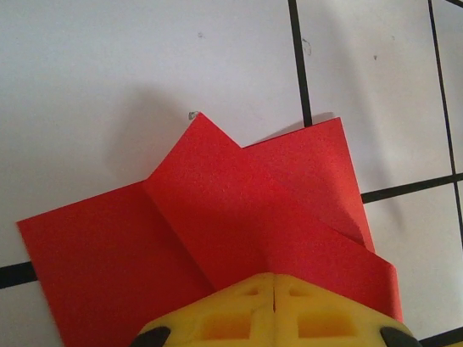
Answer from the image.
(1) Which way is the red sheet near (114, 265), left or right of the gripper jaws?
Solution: From what I can see, left.
